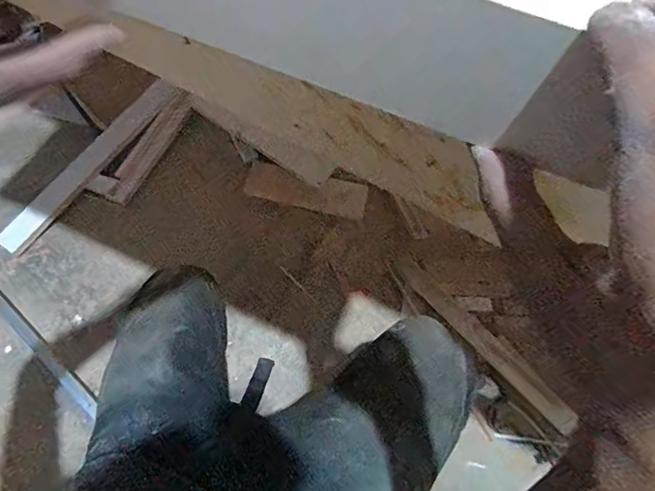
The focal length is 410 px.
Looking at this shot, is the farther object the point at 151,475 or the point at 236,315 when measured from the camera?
the point at 236,315

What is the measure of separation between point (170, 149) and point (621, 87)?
101.4cm

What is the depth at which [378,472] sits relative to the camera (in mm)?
468

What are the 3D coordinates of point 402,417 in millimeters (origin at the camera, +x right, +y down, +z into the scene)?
(85, 201, 493)

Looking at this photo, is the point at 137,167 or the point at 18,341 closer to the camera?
the point at 18,341

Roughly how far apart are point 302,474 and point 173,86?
2.981ft

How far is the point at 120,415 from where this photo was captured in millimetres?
506

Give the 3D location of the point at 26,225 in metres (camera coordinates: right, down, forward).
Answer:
(-0.687, -0.047, 0.874)

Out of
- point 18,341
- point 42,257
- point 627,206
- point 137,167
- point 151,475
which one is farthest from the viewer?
point 137,167

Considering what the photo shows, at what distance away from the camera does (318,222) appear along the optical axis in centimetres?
99.1

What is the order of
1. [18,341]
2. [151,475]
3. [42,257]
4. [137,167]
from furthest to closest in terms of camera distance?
[137,167] → [42,257] → [18,341] → [151,475]

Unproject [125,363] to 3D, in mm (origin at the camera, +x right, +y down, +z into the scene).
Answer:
(-284, 166, 554)

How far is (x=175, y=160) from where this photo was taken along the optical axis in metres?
0.995

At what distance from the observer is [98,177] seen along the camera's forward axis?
36.73 inches

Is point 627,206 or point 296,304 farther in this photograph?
point 296,304

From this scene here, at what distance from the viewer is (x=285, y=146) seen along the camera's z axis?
1015mm

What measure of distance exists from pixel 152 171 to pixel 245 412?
2.257ft

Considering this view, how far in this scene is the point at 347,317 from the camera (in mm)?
909

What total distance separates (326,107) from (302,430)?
0.717m

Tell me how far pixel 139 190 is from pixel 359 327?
61.5 cm

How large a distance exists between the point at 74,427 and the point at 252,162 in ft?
2.251

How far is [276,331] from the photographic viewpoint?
0.892 m

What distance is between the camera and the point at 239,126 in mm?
1011
